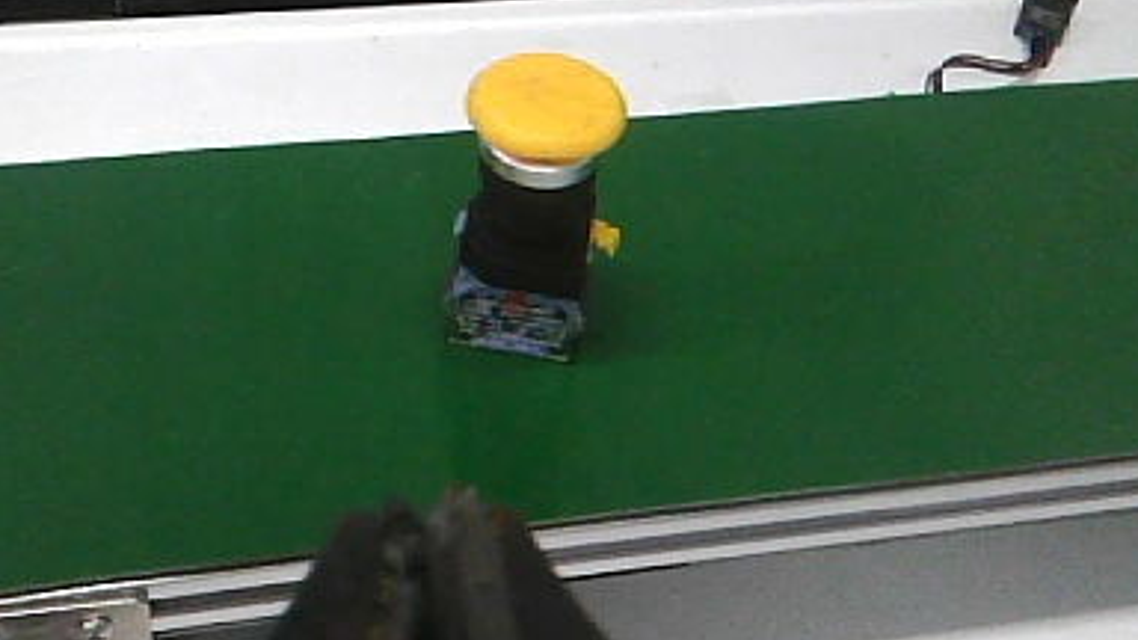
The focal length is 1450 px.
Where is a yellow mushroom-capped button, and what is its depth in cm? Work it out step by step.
Location: (543, 108)
Edges: (469, 109), (626, 109)
Span in pixels = 626 - 469 = 157 px
True span ≈ 3.6 cm
Depth = focal length · true span / span in pixels = 1450 · 3.6 / 157 = 33.2 cm
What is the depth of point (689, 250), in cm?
41.1
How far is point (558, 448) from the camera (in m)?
0.356
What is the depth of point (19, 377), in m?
0.363
